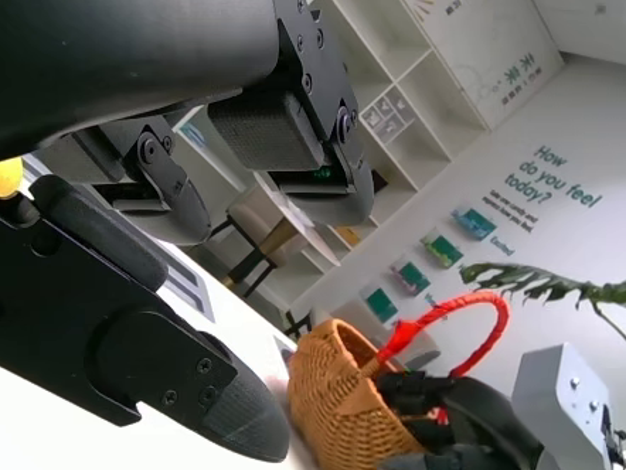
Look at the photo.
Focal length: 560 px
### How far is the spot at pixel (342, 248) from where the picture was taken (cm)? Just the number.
436.2

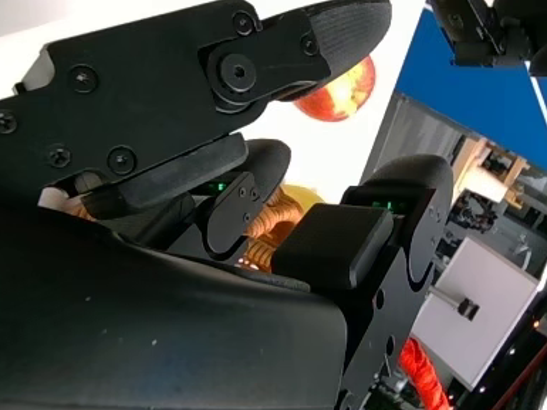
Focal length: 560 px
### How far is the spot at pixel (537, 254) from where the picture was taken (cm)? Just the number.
480.4

